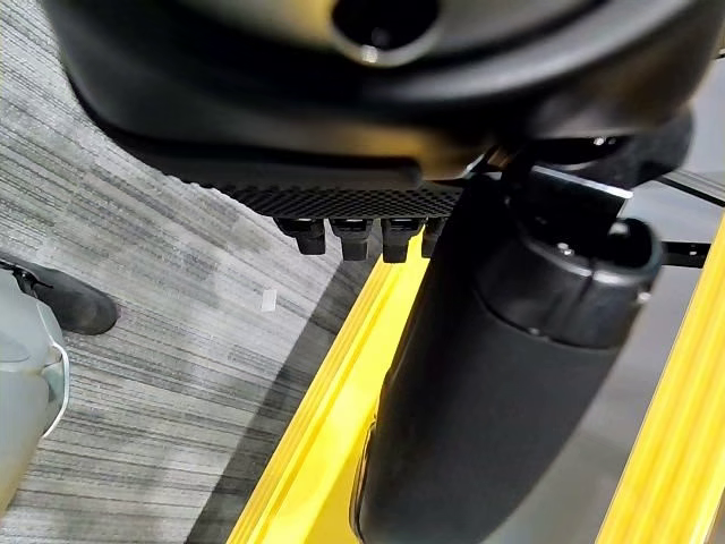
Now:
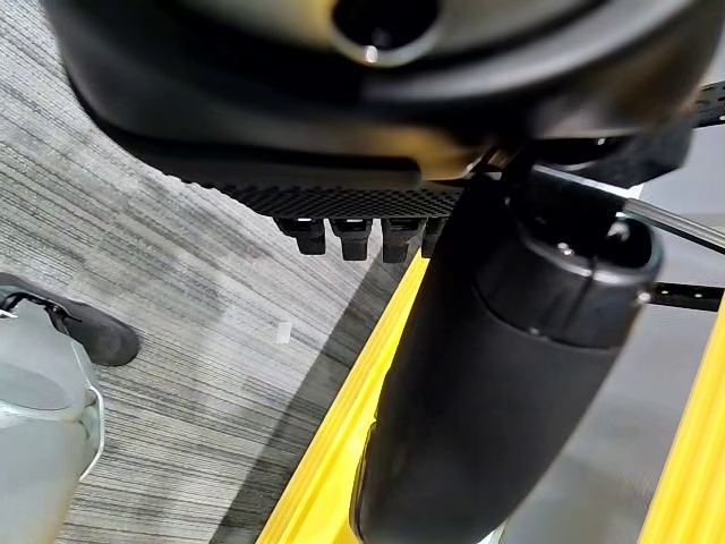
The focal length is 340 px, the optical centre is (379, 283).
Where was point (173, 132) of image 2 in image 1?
on the gripper
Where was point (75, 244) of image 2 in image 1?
[42, 207]
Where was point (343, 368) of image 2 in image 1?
[331, 336]
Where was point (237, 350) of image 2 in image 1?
[221, 318]
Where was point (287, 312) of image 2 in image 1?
[271, 279]
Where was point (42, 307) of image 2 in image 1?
[10, 272]
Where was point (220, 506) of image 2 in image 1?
[212, 473]
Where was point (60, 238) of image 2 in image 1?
[26, 201]
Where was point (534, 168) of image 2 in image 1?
on the gripper
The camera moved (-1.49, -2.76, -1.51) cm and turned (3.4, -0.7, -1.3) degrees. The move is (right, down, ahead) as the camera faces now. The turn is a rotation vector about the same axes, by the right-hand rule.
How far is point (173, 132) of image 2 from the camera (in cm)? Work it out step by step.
Same point in image 1: it moves with the camera, so can't triangulate
Depth: about 4.9 cm
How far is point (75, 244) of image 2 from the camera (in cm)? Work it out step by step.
Same point in image 1: (42, 207)
Lens distortion: small
Without the rotation = (42, 207) rotated by (-3.4, 0.7, 1.3) degrees = (56, 221)
Disparity in y = 221 - 244 = -23 px
Pixels from centre = 221 - 283 = -62 px
Depth = (focal length * move down - pixels from centre * move ahead) / disparity = (340 * (-2.76) - (-62) * (-1.51)) / (-23) = (-938.4 - 93.62) / (-23) = -1032.02 / (-23) = 44.9 cm
